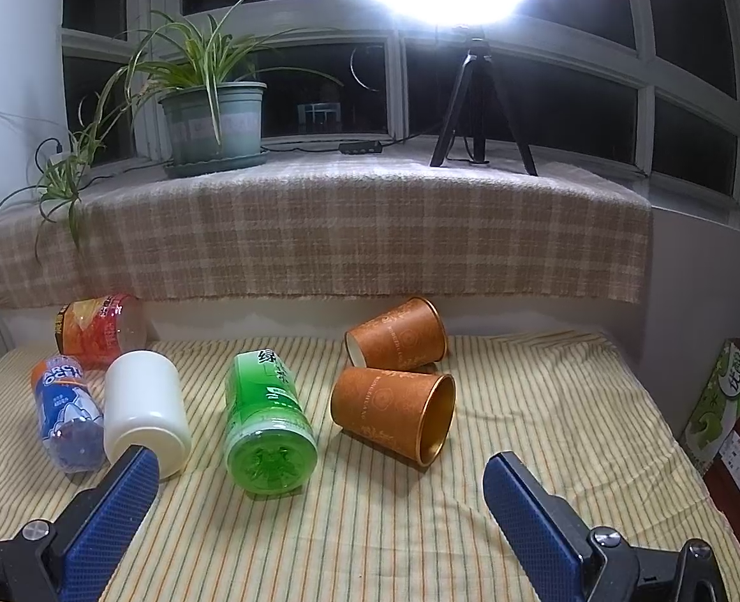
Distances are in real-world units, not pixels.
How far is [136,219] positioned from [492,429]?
16.75 inches

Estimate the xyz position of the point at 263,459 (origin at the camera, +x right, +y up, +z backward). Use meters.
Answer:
(-0.070, -0.106, -0.241)

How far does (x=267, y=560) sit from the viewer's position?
0.682ft

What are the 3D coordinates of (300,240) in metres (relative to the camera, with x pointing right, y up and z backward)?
(-0.070, 0.062, -0.398)

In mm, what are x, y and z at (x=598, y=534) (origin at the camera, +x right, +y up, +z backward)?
(52, -49, -64)

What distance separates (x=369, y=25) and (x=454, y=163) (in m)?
0.751

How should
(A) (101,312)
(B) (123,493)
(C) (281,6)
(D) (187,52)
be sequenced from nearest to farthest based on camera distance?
(B) (123,493), (A) (101,312), (D) (187,52), (C) (281,6)

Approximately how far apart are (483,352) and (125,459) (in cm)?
39.6

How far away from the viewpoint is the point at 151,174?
1.653ft

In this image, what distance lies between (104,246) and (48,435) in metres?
0.247

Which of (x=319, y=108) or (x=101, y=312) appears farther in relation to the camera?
(x=319, y=108)

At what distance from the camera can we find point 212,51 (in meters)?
0.405

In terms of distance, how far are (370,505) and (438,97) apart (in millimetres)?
1089

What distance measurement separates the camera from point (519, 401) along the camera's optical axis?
35.4cm

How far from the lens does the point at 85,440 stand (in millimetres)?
242

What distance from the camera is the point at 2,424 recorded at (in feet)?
0.898

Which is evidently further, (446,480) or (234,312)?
(234,312)

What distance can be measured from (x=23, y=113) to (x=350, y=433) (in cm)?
75.3

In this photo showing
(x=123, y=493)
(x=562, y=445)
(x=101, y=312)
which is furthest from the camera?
(x=101, y=312)

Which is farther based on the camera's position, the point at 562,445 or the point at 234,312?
the point at 234,312

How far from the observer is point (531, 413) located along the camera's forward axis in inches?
13.32

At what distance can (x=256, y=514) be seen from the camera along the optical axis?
242 mm

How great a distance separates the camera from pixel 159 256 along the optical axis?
39.5cm
